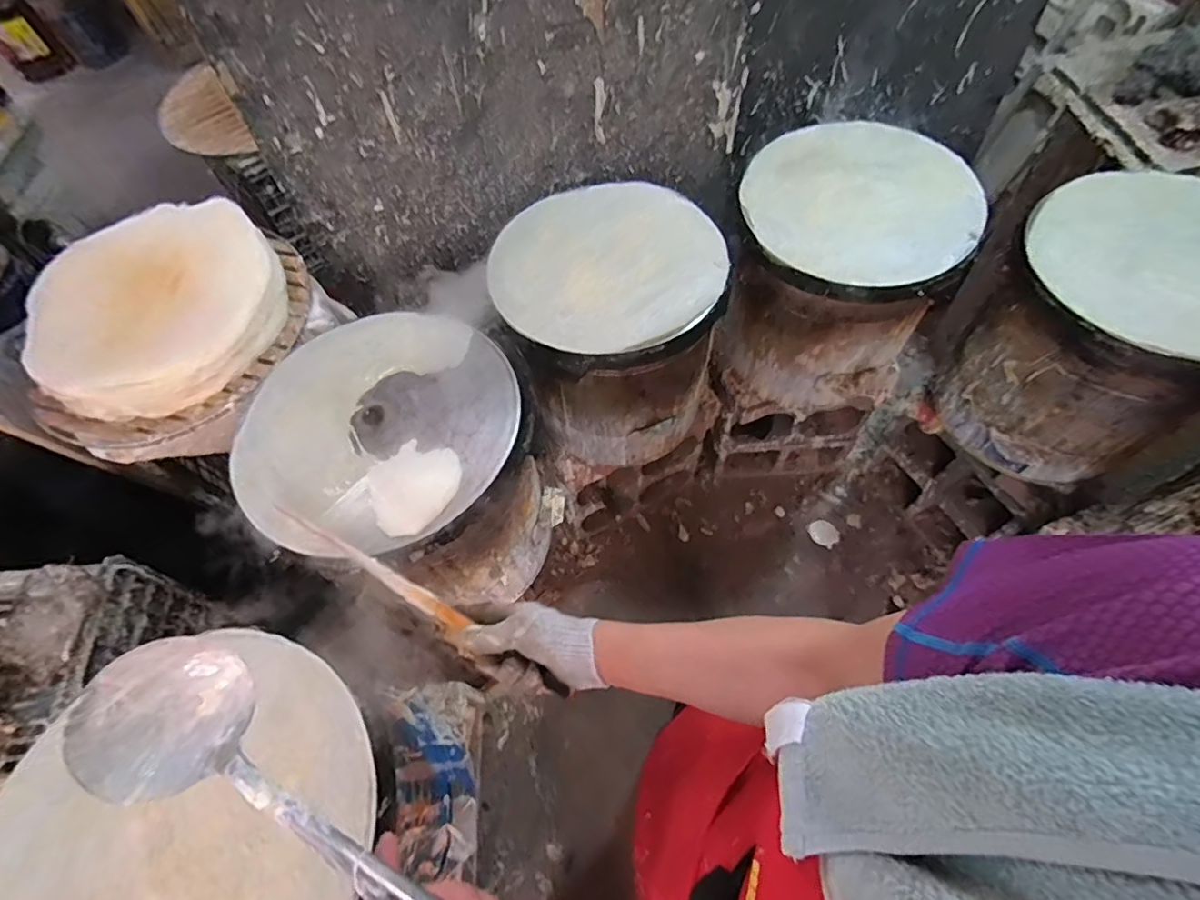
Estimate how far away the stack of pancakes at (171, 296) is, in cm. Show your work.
Edge pixels: (26, 307), (289, 307)
Physical span: about 41.9 cm
Apparent span = 289 - 26 = 263 px
Focal length: about 560 px
Depth = focal length * physical span / apparent span = 560 * 41.9 / 263 = 89.2 cm
